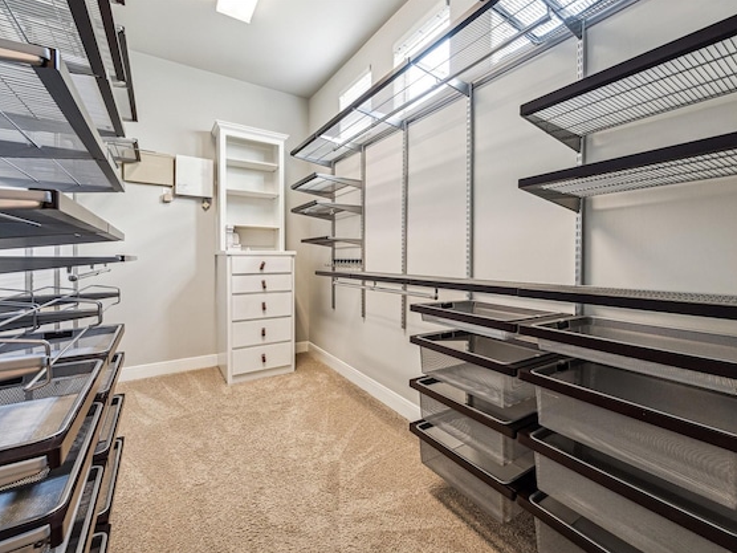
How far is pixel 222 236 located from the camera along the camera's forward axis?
10.1 ft

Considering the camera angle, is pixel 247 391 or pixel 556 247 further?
pixel 247 391

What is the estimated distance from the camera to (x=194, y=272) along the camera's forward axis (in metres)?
3.21

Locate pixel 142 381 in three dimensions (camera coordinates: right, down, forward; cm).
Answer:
(-185, 86, 291)

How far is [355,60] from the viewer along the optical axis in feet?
9.20

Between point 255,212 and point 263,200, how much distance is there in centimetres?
15

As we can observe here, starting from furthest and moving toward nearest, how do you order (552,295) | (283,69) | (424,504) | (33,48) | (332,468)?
1. (283,69)
2. (332,468)
3. (424,504)
4. (552,295)
5. (33,48)

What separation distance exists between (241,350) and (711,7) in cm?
306

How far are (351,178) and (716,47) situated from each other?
2271 mm

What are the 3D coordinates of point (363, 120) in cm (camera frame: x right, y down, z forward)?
(-2, -103, 227)

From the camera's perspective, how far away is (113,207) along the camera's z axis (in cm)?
287

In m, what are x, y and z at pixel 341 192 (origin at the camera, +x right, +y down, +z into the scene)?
(-0.23, -0.72, 2.99)

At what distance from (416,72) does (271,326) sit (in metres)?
2.16

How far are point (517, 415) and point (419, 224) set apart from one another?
123 centimetres

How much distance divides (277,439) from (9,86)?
71.3 inches

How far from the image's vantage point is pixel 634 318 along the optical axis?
115 centimetres

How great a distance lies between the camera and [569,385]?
95 cm

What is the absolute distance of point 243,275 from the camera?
9.27 feet

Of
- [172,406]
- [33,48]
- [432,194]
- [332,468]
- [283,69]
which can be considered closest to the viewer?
[33,48]

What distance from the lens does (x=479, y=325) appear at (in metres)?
1.18

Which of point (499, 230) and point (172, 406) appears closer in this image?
point (499, 230)

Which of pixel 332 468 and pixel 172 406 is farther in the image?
pixel 172 406

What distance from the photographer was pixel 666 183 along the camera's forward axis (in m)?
1.05
